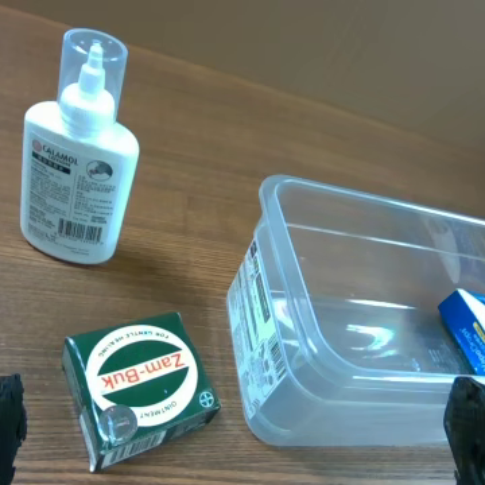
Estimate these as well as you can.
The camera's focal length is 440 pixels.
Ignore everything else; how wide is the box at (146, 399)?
approx. 65 millimeters

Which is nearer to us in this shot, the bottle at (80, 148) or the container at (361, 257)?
the bottle

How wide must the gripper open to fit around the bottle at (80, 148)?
approx. 61 millimeters

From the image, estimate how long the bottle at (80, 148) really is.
approx. 135 millimeters

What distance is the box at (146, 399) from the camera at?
approx. 210 millimeters

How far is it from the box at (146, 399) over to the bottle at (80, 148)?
approx. 130 millimeters

